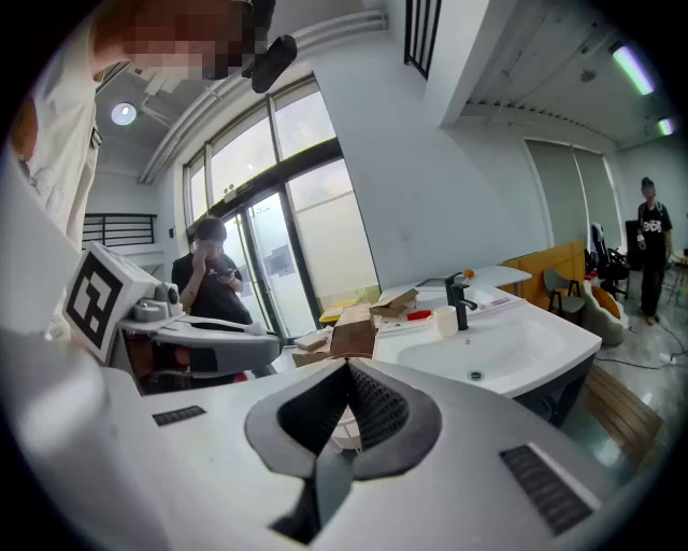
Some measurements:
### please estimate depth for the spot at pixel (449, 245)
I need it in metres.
1.552 metres.

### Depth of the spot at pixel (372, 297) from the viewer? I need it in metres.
2.108 metres.

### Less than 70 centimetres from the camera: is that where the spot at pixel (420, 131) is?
No.

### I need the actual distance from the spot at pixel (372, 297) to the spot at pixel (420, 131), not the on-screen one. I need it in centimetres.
214.5 centimetres.

